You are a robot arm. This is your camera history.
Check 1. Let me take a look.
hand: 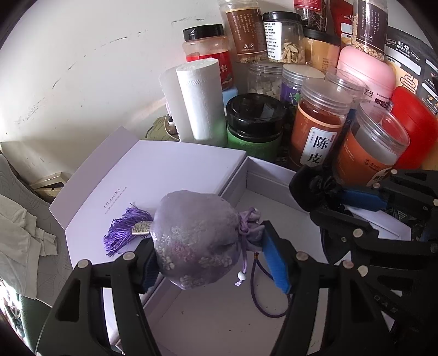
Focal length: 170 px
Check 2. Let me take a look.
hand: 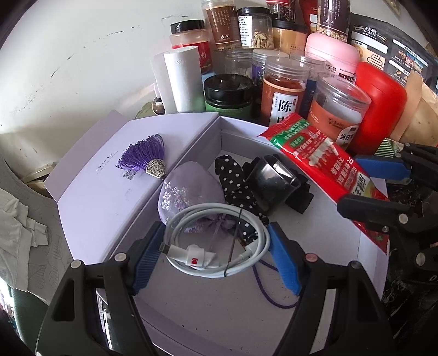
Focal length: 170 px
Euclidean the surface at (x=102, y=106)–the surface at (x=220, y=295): 17.8 in
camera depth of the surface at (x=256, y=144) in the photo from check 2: 7.9 in
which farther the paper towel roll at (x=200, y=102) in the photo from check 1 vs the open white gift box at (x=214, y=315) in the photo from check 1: the paper towel roll
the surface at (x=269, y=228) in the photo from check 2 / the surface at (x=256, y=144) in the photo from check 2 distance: 4.7 in
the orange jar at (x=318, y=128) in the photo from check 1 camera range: 5.9 in
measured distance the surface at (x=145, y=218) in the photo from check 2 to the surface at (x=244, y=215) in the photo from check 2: 3.2 in
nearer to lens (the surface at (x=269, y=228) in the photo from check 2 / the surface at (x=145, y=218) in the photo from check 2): the surface at (x=269, y=228) in the photo from check 2
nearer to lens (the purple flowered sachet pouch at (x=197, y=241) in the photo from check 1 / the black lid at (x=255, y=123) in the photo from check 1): the purple flowered sachet pouch
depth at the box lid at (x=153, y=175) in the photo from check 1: 7.4 in
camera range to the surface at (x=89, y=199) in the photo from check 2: 6.2 in
